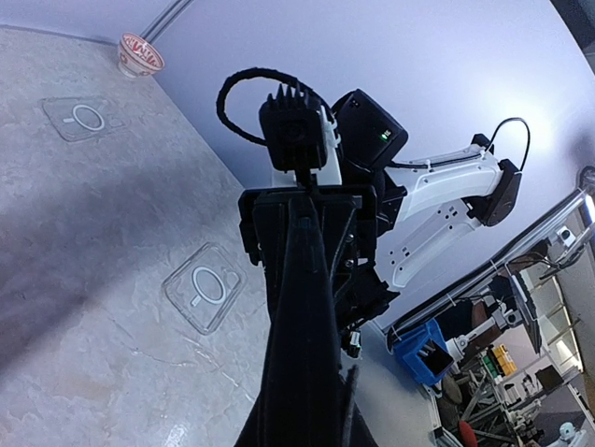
Please report the distance between the lens and the surface at (471,296). Give it in millimeters. A rough figure will do.

about 779 mm

How far off is the surface at (209,391) from whoever took this picture, in millimeters? A rough figure will do.

about 302 mm

depth check: the surface at (468,299) beyond the surface at (486,50)?

yes

For this image, determine the depth of the surface at (18,139). Give it in millimeters. A rough figure will do.

about 262 mm

How far from the camera would you say the surface at (124,170) is, in millimeters? A rough figure will do.

about 405 mm

